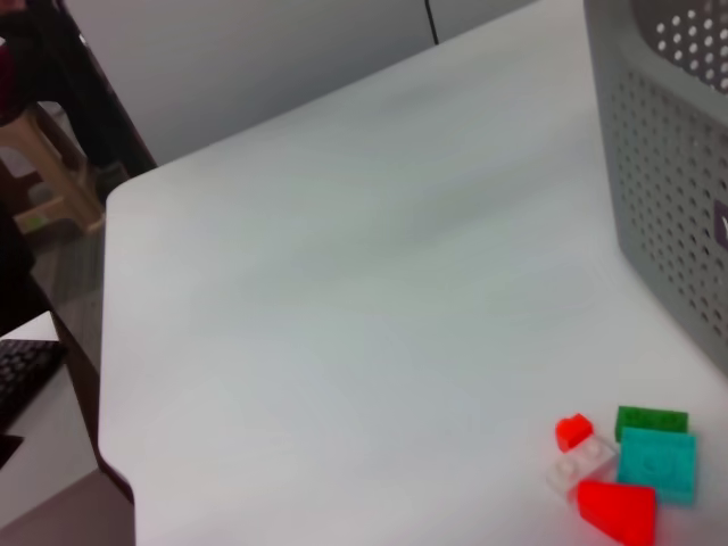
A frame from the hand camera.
Prompt: Report the depth value at the spot at pixel <92, 276>. No need to be exact.
Response: 244 centimetres

Prompt: Is the spot at pixel <79, 191> in front of the spot at pixel <272, 382>, as seen from the camera?
Response: no

Prompt: Could you tell me how far apart the spot at pixel <460, 211> and the spot at pixel <92, 276> really are? No need to be exact.
Response: 218 centimetres

Prompt: distance from camera to the spot at pixel <262, 498>? No need to be exact.
Response: 38 centimetres

